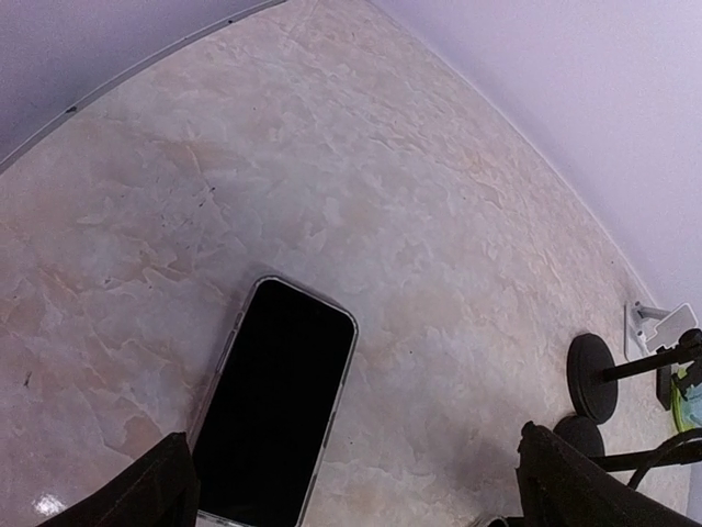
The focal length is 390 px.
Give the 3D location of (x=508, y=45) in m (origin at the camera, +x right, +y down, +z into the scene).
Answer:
(0.227, -0.317, 0.471)

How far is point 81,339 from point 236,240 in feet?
0.385

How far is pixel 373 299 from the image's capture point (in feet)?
0.928

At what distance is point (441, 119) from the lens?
428 millimetres

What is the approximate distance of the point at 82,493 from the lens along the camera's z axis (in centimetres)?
14.4

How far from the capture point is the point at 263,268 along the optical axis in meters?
0.250

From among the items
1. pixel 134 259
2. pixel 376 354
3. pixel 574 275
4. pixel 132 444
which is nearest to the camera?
pixel 132 444

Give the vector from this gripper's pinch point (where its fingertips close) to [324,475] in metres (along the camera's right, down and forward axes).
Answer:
(-0.019, 0.080, 0.121)

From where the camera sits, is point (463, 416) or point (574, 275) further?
point (574, 275)

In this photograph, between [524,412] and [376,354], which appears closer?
[376,354]

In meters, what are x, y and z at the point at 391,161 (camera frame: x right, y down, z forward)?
(0.036, -0.095, 0.352)

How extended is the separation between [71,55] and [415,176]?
32.4cm

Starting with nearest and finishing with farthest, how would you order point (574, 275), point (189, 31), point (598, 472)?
point (598, 472), point (189, 31), point (574, 275)

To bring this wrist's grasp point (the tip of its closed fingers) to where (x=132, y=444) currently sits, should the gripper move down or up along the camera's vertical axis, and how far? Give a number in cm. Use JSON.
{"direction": "down", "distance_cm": 4.6}

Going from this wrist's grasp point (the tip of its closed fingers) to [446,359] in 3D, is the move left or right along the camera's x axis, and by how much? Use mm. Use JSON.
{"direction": "right", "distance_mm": 74}

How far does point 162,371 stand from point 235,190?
0.132m

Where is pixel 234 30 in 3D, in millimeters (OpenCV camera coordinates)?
(-116, -230, 323)

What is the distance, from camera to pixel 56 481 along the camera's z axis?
0.139 m

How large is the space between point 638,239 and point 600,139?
0.718 feet

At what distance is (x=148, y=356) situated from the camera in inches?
7.61

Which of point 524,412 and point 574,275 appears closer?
point 524,412

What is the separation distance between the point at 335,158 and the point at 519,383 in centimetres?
26.3

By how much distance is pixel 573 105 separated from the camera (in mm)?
487

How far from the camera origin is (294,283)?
0.255 m

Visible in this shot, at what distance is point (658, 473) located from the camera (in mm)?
429

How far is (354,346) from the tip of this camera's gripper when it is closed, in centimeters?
15.2

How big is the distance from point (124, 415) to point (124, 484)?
0.137m
